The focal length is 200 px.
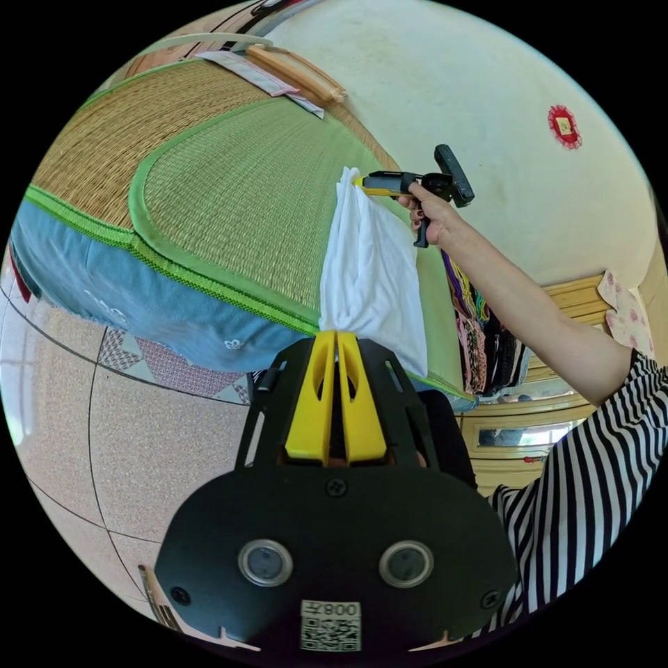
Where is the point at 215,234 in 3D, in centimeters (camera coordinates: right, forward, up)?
(-14.3, 18.5, 12.4)

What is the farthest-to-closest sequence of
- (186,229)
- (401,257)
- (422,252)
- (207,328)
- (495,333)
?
(495,333) → (422,252) → (401,257) → (207,328) → (186,229)

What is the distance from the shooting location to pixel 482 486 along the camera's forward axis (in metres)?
1.44

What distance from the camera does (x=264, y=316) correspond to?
0.738 feet

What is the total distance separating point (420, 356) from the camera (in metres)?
0.47

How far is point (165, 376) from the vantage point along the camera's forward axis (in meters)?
0.62

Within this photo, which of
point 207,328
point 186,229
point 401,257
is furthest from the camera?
point 401,257

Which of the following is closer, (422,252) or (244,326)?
(244,326)

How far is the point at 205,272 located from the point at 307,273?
149 mm

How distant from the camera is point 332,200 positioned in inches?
14.93

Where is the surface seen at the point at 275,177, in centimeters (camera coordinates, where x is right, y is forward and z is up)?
(-10.8, 26.6, 28.7)

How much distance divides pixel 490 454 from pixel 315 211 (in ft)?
8.66

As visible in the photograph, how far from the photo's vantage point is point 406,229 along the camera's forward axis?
62.7cm

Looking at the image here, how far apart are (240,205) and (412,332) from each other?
0.44m

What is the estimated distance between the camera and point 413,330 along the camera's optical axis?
18.60 inches

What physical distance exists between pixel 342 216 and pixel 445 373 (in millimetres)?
730

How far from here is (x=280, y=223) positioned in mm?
262

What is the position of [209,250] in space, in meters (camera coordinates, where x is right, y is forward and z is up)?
(-0.143, 0.179, 0.100)

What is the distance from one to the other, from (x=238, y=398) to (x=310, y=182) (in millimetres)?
897

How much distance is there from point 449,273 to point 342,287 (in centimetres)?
125.5

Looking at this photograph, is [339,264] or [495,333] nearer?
[339,264]

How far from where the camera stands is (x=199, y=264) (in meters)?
0.17
